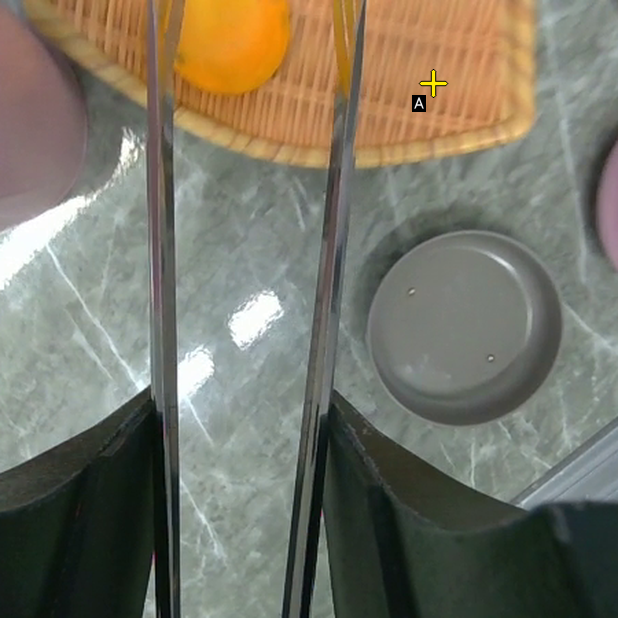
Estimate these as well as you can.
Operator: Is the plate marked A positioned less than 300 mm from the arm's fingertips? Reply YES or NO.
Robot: YES
